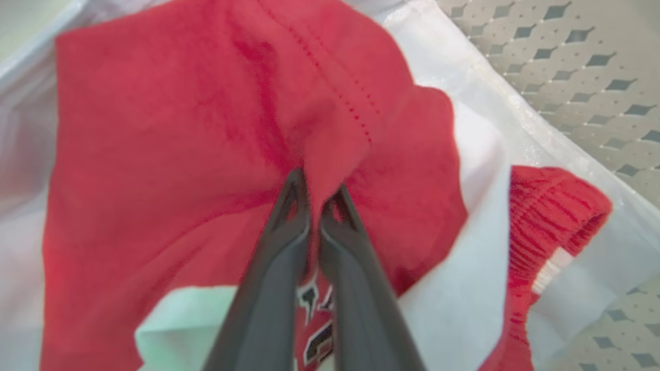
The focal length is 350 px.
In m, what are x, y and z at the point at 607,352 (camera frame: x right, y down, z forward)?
(0.111, 0.067, 0.146)

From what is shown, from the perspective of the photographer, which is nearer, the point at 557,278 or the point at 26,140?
the point at 26,140

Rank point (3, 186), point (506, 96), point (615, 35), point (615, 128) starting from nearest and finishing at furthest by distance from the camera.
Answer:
point (3, 186)
point (615, 35)
point (615, 128)
point (506, 96)

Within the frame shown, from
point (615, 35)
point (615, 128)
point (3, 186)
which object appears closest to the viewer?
point (3, 186)

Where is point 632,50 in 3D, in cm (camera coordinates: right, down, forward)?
(10.7, -4.7, 12.1)

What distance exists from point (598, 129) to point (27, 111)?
20.6 centimetres

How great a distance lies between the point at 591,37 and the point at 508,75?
0.124 feet

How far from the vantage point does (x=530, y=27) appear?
5.52 inches

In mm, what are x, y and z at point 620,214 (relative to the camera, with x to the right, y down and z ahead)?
(123, 12, 152)

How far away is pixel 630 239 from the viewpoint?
0.493ft

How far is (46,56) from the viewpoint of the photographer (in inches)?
3.17

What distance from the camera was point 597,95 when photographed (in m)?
0.141

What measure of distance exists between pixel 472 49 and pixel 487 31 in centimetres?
1.2

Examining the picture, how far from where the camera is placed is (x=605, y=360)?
144 millimetres

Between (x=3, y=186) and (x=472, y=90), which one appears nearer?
(x=3, y=186)

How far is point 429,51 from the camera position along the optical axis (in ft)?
0.544

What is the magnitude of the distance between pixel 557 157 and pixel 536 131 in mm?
15

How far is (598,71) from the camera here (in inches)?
5.28

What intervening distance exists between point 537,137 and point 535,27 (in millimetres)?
50

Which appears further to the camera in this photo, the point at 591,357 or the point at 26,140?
the point at 591,357

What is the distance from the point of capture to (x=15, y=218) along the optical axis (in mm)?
99

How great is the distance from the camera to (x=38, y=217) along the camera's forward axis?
0.107 meters
